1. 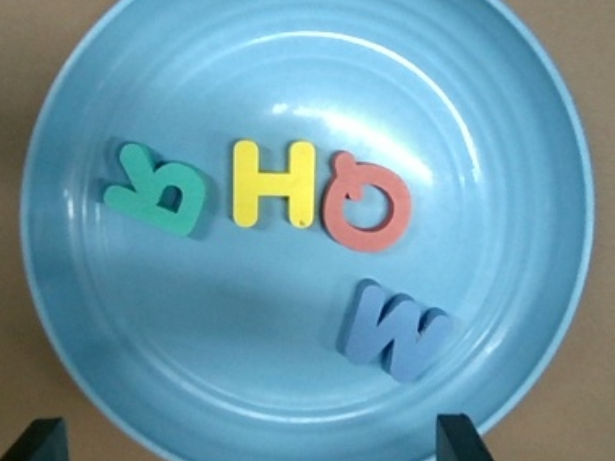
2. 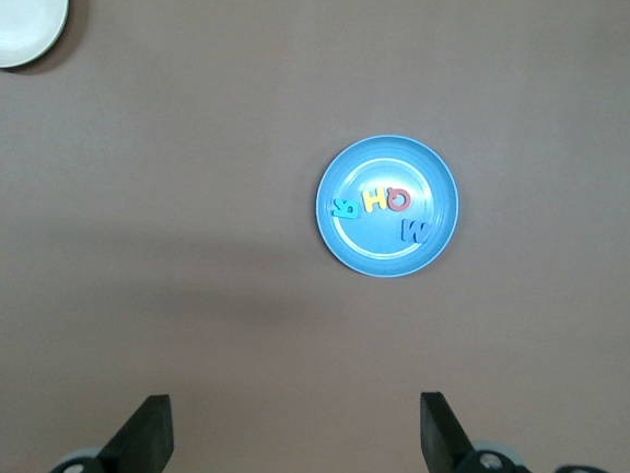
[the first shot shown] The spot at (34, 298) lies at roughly 21.1 centimeters from the camera.
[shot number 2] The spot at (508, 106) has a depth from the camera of 59.1 centimeters.
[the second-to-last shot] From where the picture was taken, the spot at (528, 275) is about 23.6 centimeters away.
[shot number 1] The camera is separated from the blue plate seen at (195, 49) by 21.9 centimeters.
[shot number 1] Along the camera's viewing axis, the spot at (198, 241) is 23.4 centimeters out.
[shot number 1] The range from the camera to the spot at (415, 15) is 21.9 centimeters.
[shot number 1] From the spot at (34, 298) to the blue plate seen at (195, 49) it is 10.2 centimeters.
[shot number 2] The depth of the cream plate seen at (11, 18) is 60.2 centimeters.
